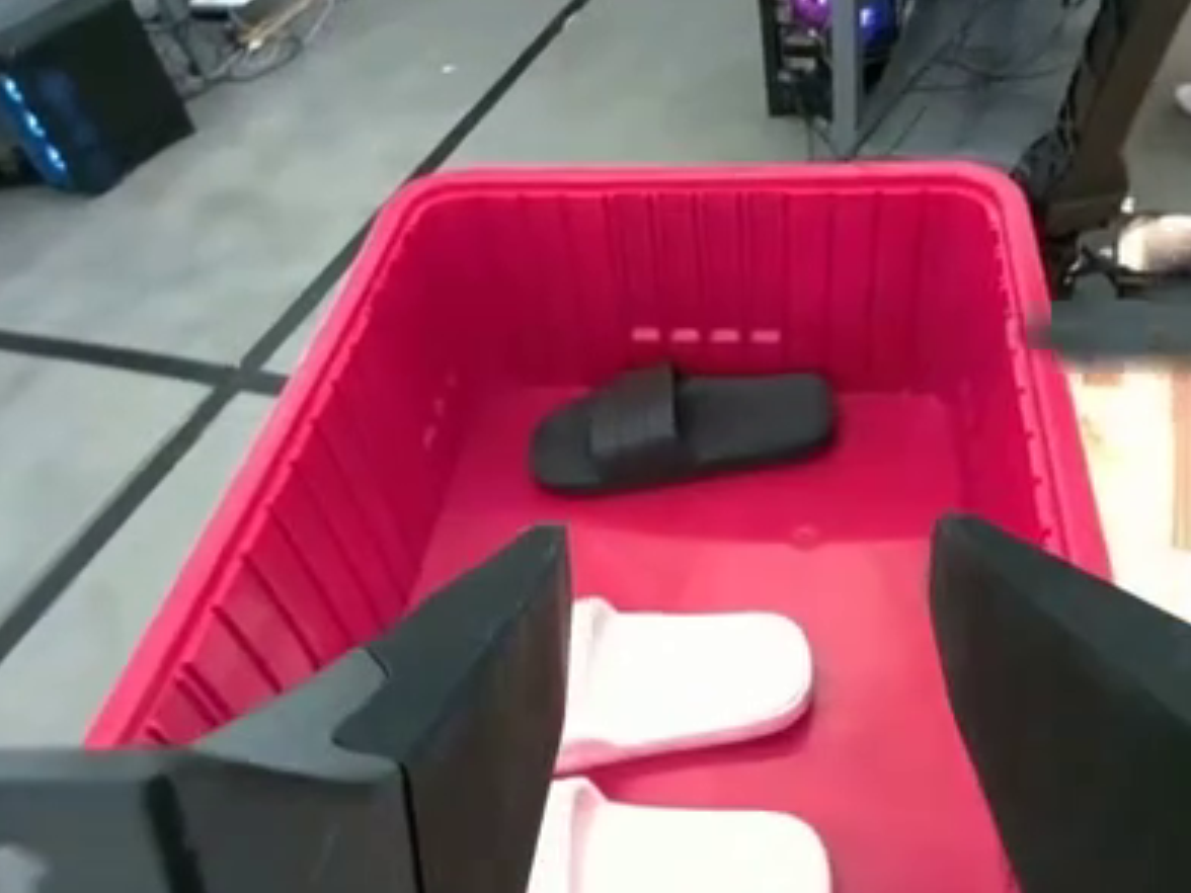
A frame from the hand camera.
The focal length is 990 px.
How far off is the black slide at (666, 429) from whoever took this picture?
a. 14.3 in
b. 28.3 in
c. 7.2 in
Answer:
b
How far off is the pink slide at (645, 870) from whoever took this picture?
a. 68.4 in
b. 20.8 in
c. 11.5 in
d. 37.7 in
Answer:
b
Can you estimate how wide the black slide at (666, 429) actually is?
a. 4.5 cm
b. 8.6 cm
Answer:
b
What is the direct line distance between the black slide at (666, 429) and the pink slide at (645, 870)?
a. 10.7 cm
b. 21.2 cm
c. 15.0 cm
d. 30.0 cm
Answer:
d
